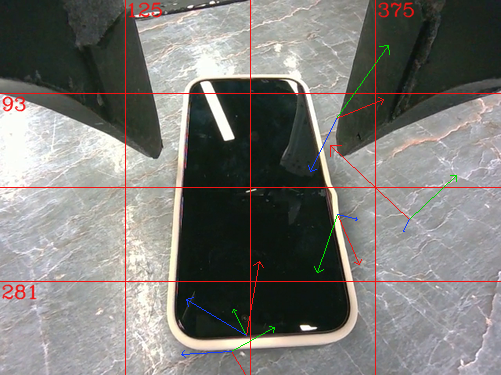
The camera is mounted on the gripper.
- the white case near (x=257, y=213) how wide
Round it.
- 8 cm
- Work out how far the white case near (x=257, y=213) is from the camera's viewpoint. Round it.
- 15 cm
